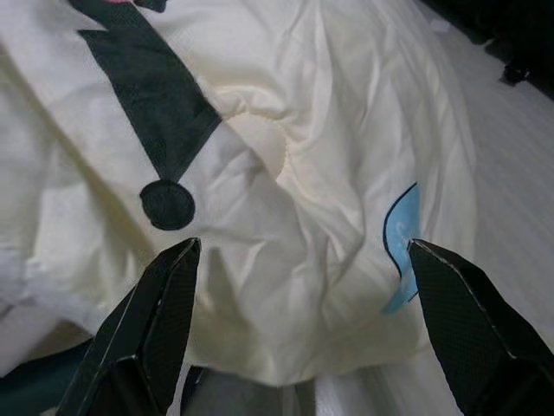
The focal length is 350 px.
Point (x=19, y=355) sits 0.291 meters from the camera.
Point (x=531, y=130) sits 0.805 meters from the camera.
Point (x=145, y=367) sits 0.069 meters from the camera.
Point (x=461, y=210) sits 0.249 meters from the camera.
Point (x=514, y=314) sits 0.076 meters from the camera.
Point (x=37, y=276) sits 0.104 meters from the camera.
